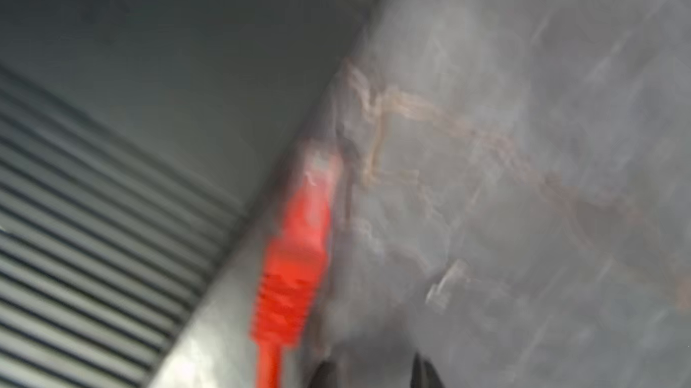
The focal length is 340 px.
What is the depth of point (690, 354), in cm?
12.1
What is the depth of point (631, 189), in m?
0.107
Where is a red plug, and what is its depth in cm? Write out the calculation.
Position in the image: (298, 251)
Edge pixels: (254, 303), (308, 315)
Size in pixels = sqrt((308 - 254)^2 + (315 - 303)^2) = 55 px
True size: about 1.4 cm
Distance from the camera = focal length * true size / size in pixels = 340 * 1.4 / 55 = 8.7 cm
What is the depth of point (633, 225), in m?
0.109
